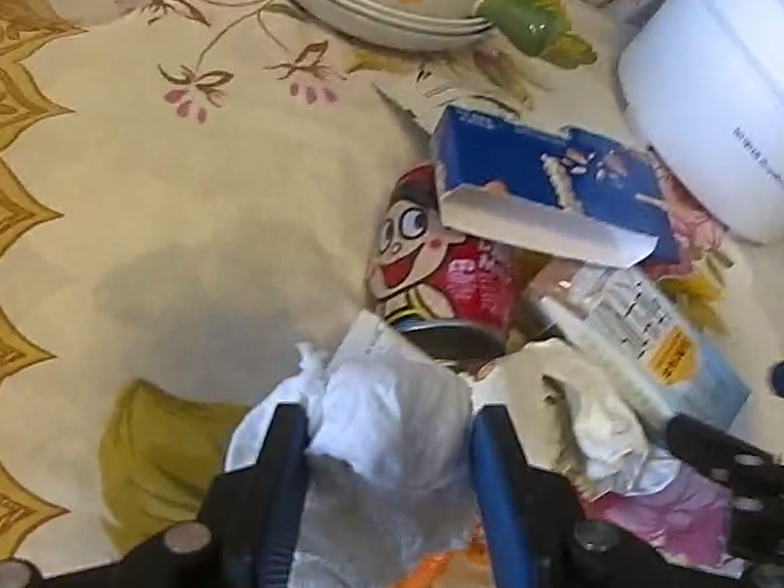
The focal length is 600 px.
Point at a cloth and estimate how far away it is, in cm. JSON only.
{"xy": [391, 498], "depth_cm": 10.8}
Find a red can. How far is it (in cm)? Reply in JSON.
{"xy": [445, 287], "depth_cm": 22.4}
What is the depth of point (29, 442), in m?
0.17
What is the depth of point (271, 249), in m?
0.25
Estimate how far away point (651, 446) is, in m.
0.24
